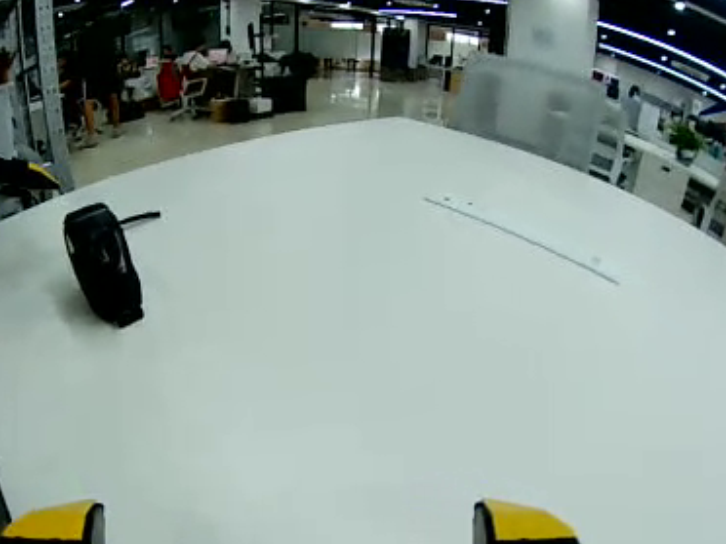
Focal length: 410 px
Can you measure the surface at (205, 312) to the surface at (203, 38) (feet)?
21.7
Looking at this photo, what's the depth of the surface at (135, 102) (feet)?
14.8
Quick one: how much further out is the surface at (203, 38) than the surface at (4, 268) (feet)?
16.3
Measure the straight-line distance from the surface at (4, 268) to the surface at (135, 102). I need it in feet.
17.5
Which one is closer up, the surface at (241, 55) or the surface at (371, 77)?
surface at (241, 55)
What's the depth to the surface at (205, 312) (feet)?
1.0
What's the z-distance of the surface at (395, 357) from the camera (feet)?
1.0
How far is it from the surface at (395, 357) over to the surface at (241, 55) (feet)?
18.5
